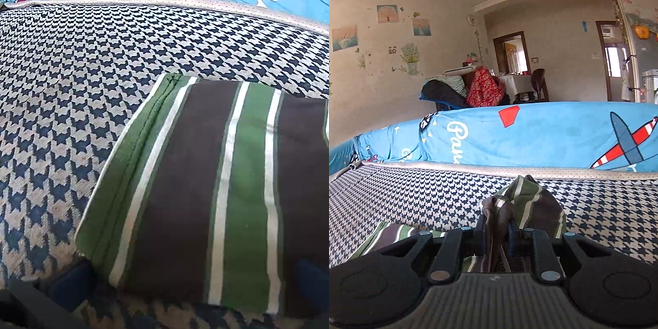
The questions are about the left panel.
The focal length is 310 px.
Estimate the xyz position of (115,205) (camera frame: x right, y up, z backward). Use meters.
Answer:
(-0.028, -0.023, -0.172)

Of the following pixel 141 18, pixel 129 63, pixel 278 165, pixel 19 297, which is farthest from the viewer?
pixel 141 18

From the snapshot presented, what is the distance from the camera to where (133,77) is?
0.324 metres

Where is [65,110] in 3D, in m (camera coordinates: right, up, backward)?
(-0.097, 0.053, -0.286)

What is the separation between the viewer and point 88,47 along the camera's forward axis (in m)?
0.407

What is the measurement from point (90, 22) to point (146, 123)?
1.176 feet

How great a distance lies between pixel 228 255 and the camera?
0.146 metres

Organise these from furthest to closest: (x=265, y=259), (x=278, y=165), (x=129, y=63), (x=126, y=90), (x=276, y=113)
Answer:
1. (x=129, y=63)
2. (x=126, y=90)
3. (x=276, y=113)
4. (x=278, y=165)
5. (x=265, y=259)

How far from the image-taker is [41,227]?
180mm

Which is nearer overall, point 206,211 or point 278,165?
point 206,211

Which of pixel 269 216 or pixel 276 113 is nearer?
pixel 269 216

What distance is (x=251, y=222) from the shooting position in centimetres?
15.9

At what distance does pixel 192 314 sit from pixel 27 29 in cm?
60.7

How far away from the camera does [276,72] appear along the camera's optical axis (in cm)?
30.6

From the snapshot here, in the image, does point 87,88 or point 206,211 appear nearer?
point 206,211

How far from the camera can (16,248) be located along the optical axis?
0.170 metres

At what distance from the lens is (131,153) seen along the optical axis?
0.673 feet

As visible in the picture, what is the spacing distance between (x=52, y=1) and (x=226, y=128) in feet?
2.145

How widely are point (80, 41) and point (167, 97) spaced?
25.1cm

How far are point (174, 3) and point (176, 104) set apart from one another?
0.365 metres

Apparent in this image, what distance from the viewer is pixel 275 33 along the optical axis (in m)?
0.387

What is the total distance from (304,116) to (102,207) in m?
0.172

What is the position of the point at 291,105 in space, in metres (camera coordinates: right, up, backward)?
(0.106, 0.051, -0.240)
